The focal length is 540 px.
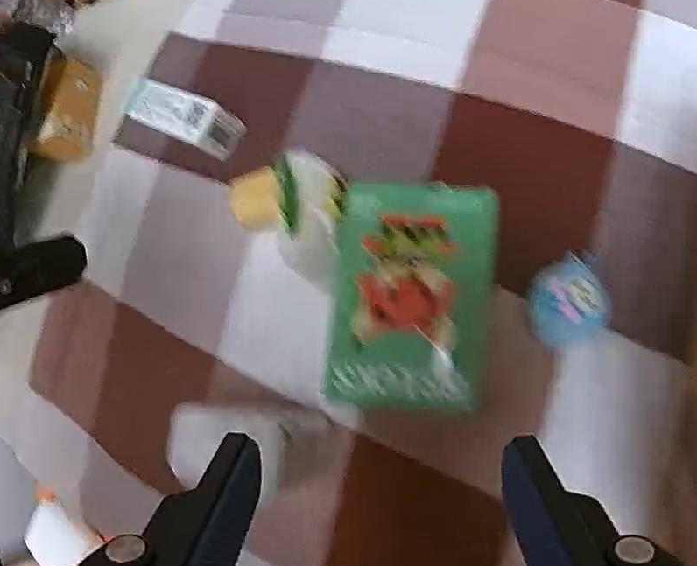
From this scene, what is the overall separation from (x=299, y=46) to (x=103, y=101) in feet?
0.597

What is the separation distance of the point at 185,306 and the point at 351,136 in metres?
0.151

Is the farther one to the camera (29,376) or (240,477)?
(29,376)

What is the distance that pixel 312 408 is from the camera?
298 mm

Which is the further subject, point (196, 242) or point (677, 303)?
point (196, 242)

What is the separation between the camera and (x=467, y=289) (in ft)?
0.800

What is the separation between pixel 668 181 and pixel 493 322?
128 millimetres

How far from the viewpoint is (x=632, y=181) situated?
0.263m

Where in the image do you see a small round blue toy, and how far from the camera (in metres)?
[569, 301], 0.235 metres

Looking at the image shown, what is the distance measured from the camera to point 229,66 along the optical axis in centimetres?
35.9

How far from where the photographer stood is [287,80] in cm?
34.0

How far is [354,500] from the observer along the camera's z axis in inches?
11.03

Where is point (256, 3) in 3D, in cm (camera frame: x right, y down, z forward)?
(-7.3, -21.0, 36.3)

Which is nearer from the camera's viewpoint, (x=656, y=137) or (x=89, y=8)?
(x=656, y=137)

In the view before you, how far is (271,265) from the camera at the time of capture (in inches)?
12.63

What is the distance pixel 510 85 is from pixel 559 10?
70mm

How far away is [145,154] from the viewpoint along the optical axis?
37.1cm

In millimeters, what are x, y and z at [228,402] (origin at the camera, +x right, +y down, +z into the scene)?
(-73, 73, 317)
